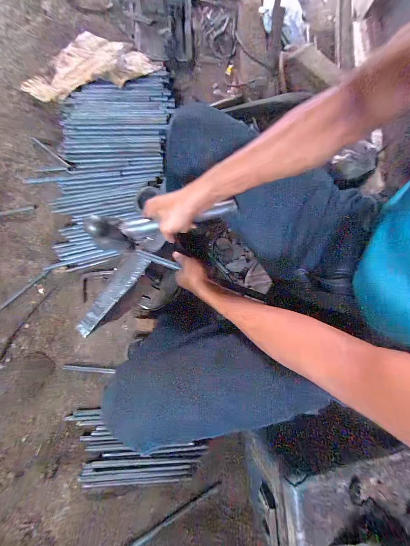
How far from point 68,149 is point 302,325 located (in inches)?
37.86

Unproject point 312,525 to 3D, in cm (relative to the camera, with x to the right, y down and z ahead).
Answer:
(19.4, 45.7, 39.8)

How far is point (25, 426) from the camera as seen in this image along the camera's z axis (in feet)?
2.357

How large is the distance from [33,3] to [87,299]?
1.477 metres

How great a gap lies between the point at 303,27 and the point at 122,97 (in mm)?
1025

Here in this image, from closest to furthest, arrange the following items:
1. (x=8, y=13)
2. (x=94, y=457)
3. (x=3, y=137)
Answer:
(x=94, y=457), (x=3, y=137), (x=8, y=13)

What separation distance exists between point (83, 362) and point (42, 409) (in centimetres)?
18.8

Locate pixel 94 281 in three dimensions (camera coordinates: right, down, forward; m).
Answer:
(-0.408, 0.032, 0.812)

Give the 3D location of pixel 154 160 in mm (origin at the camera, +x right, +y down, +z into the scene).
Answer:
(-188, -420, 823)

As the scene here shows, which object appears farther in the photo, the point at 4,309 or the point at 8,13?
the point at 8,13

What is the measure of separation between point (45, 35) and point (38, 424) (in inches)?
69.07

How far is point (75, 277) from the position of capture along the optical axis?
2.655ft

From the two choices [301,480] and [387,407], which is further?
[301,480]

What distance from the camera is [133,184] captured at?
822 millimetres

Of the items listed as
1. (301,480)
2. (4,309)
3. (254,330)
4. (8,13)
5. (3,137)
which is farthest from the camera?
(8,13)

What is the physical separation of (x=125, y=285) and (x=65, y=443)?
63.2 cm

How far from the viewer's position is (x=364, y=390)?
227 mm

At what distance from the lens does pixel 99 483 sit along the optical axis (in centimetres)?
67.3

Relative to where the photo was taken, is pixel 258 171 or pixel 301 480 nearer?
pixel 258 171

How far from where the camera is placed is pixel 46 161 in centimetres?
88.0

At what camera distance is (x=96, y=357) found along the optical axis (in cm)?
76.1

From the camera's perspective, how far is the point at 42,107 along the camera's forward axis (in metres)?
0.956

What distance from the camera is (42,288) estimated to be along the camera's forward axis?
80.2 centimetres
